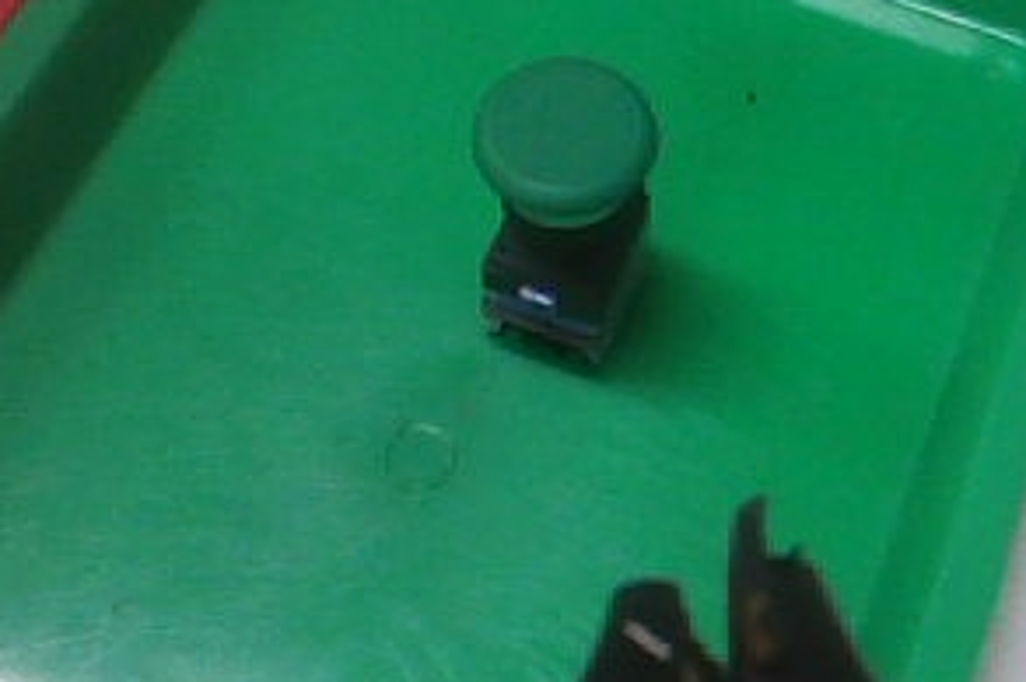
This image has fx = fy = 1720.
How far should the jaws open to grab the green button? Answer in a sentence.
My estimate is 0.037 meters.
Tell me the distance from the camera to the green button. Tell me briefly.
Estimated at 0.351 meters.
